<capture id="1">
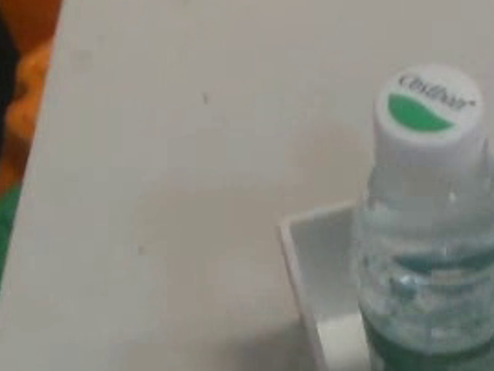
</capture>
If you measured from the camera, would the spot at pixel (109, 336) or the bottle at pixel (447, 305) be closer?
The bottle at pixel (447, 305)
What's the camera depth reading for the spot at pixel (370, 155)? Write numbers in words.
Fifty-five centimetres
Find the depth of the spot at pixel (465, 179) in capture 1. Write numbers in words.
Thirty-two centimetres
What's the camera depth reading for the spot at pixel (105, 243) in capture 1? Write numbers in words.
Fifty-four centimetres
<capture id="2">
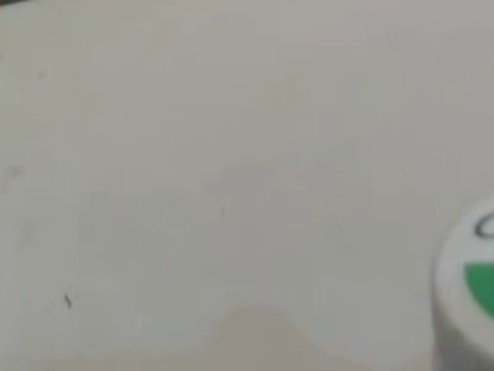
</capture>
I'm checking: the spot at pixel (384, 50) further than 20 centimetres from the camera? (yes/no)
Yes
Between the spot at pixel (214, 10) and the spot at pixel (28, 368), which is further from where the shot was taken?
The spot at pixel (214, 10)
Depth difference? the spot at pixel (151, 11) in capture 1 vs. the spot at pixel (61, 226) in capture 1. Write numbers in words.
Nine centimetres
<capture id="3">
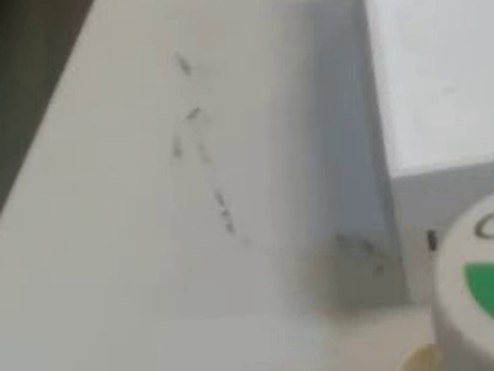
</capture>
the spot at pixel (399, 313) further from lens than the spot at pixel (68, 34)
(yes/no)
No
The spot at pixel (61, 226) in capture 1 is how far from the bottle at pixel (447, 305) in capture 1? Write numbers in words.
Twenty-six centimetres
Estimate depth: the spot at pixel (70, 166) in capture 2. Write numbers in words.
Forty-five centimetres
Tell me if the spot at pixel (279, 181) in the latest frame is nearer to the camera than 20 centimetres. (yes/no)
No
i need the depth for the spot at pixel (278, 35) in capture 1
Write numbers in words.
Sixty-one centimetres
